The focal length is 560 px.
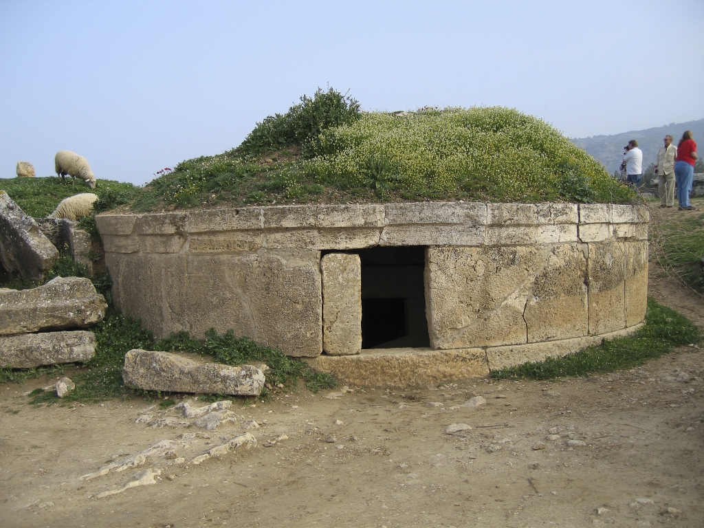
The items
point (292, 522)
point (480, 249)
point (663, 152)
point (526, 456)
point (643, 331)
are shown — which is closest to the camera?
point (292, 522)

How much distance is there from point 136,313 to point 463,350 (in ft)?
12.6

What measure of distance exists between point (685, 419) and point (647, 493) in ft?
4.90

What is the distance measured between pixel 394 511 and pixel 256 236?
10.6 feet

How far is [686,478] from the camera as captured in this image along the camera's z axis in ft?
11.5

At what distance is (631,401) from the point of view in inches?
203

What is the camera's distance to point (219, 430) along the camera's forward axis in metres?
4.64

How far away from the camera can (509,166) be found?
655 cm

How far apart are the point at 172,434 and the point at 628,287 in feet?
17.9

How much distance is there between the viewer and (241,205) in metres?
6.00

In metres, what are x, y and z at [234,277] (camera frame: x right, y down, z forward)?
(-1.22, 0.14, 5.80)

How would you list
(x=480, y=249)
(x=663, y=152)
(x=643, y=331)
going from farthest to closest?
(x=663, y=152)
(x=643, y=331)
(x=480, y=249)

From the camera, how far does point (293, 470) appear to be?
4.02 m

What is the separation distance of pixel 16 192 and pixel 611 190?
35.0 ft

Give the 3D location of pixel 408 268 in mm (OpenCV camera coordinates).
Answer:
(934, 74, 9281)

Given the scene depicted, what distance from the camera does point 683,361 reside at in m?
6.37

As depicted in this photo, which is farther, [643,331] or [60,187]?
[60,187]

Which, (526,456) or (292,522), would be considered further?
(526,456)

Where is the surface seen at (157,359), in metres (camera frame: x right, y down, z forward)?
(-1.90, 0.93, 5.42)

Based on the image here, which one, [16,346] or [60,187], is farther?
[60,187]

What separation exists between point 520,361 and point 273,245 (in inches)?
116

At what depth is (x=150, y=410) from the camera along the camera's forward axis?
5.18m

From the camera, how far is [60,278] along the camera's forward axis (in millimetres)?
6562
